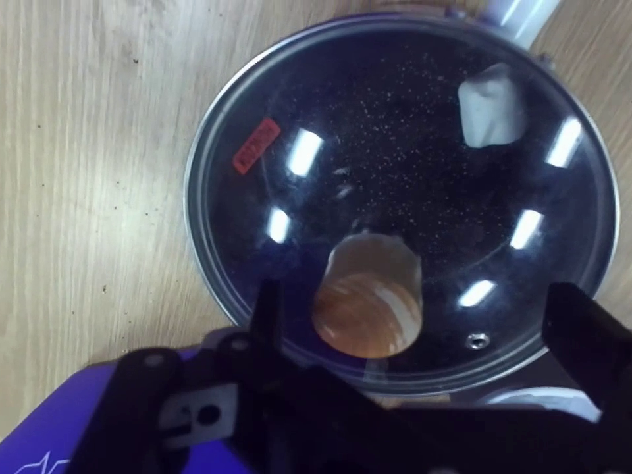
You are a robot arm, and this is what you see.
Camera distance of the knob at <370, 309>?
It's roughly 15.9 cm from the lens.
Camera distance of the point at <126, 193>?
It's roughly 32.0 cm from the lens.
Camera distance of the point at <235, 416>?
It's roughly 11.6 cm from the lens.
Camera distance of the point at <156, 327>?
It's roughly 37.5 cm from the lens.
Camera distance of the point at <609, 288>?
It's roughly 27.2 cm from the lens.
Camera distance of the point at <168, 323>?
It's roughly 37.0 cm from the lens.
